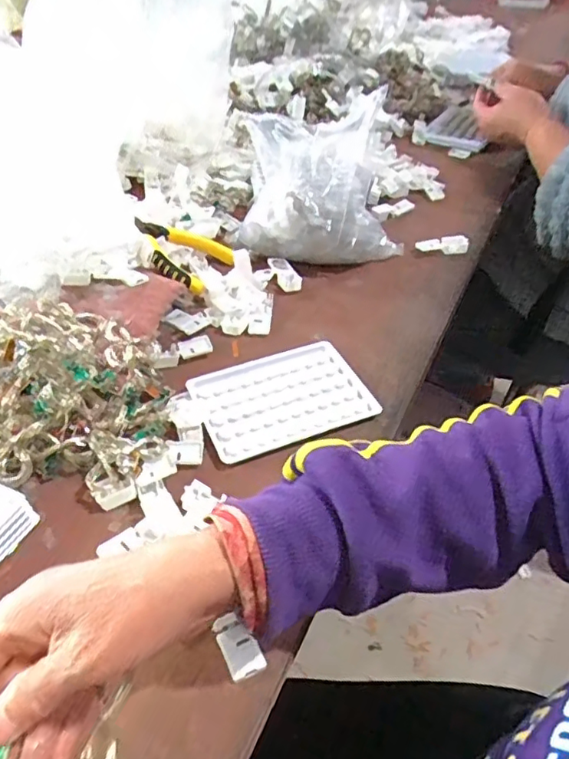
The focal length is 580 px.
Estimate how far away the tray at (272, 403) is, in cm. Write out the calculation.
Endpoints: (203, 427), (357, 375)
True span ~ 12.9 cm
Apparent span = sqrt((357 - 203)**2 + (427 - 375)**2) = 163 px
Distance = focal length * true span / apparent span = 580 * 12.9 / 163 = 45.9 cm
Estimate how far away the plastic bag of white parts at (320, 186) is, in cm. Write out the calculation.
Endpoints: (361, 94), (360, 263)
True span ~ 17.5 cm
Apparent span = sqrt((361 - 360)**2 + (263 - 94)**2) = 169 px
Distance = focal length * true span / apparent span = 580 * 17.5 / 169 = 60.1 cm
